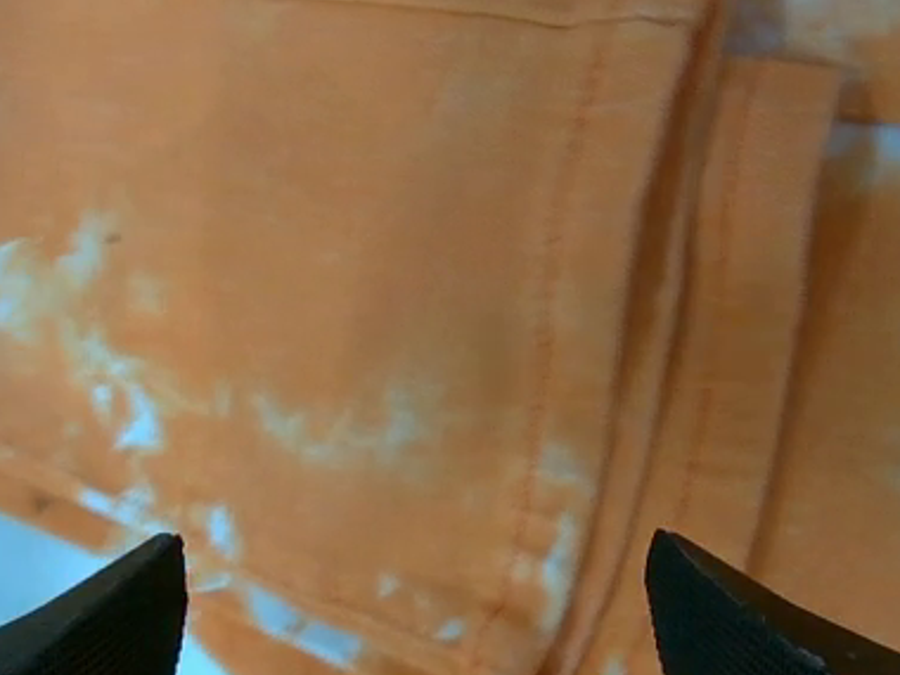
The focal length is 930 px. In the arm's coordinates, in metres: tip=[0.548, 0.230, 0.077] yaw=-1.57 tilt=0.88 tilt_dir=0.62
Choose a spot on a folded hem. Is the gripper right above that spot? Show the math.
Folded hem: pixel (664, 380)
Going straight down, the gripper lands at: (547, 496)
Gap right in the picture ≈ 0.022 m
Gap up in the picture ≈ 0.025 m
Picture right, in the arm's axes = (cos(yaw), sin(yaw)) = (cos(-1.57), sin(-1.57)) = (0.001, -1.000)
Picture up, in the arm's axes = (-sin(yaw), cos(yaw)) = (1.000, 0.001)
Move = gap right × picture right + gap up × picture up = 0.022 × (0.001, -1.000) + 0.025 × (1.000, 0.001) = (0.025, -0.022) m
Target = tip + move = (0.548, 0.230) + (0.025, -0.022) = (0.573, 0.208) m
Length of the move = √(0.025² + (-0.022)²) = 0.033 m
Lined up (within 0.02 m)? 0.033 ≥ 0.02, so no
